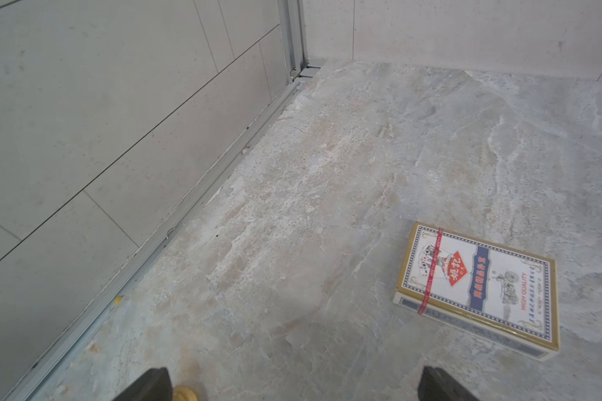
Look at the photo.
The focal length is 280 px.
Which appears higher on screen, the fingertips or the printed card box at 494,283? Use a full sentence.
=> In the photo, the printed card box at 494,283 appears higher than the fingertips.
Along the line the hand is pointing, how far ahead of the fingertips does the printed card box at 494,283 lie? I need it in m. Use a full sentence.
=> In the pointing direction, the distance still to close between the jaws and the printed card box at 494,283 is 0.074 m.
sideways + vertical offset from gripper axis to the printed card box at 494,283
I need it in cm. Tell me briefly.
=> The gripper should go 12.2 cm right and 2.3 cm down.
